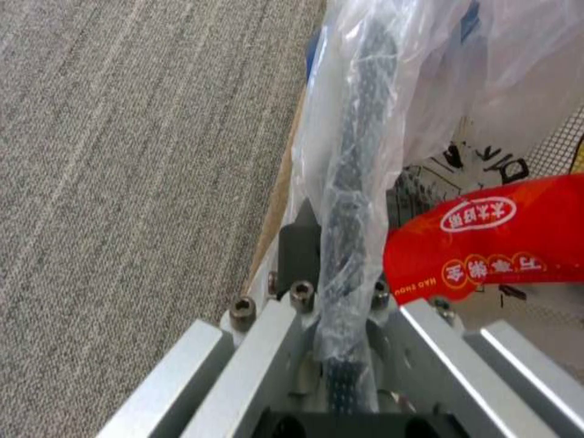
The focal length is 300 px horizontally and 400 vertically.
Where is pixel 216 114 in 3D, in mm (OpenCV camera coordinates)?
(-116, -125, 464)

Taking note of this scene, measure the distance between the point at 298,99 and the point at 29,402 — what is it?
0.460m

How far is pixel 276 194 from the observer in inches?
17.31

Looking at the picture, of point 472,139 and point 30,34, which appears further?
point 30,34

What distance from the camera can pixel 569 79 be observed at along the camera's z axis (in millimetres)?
170

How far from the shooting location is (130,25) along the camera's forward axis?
46.7 centimetres

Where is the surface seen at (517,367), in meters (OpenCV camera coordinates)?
(0.053, 0.026, 0.069)

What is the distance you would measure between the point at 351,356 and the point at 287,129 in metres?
0.415

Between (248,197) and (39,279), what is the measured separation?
269mm

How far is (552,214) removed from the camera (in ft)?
0.587

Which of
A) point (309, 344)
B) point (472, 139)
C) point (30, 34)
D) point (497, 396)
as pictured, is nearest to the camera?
point (497, 396)

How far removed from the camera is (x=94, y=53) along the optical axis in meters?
0.441

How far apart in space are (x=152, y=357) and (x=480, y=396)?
387mm

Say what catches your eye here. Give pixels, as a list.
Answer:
- black mesh wall [356, 201]

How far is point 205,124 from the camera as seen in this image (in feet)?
1.498

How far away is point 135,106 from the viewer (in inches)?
17.38

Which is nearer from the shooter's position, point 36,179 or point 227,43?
point 36,179

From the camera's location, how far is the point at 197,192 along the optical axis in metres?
0.430
